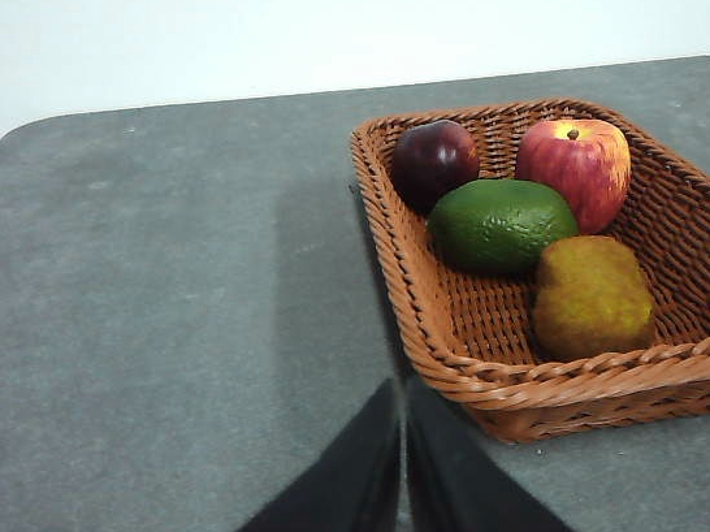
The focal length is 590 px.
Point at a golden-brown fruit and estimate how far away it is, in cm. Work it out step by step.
Pixel: (592, 298)
Edges: (535, 297), (652, 297)
Span in pixels = 652 − 535 = 117 px
Real span ≈ 5.1 cm
Depth = focal length × real span / span in pixels = 590 × 5.1 / 117 = 25.7 cm
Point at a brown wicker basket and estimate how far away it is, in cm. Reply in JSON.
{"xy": [706, 233], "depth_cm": 32.1}
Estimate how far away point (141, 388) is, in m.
0.30
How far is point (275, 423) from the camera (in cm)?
27.4
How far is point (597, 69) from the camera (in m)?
0.74
